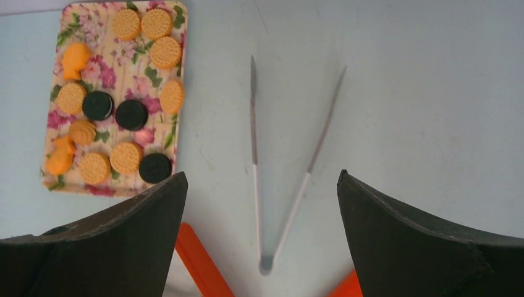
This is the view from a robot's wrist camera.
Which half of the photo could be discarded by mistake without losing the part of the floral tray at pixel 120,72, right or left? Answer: Right.
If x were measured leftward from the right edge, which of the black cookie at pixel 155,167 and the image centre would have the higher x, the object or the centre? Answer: The object.
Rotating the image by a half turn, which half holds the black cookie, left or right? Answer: Right.
